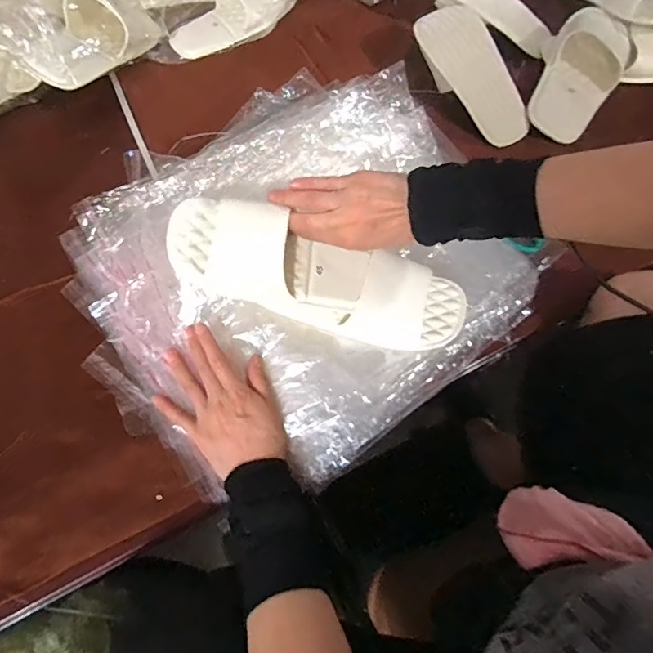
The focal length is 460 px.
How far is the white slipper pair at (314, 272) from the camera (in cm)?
47.7
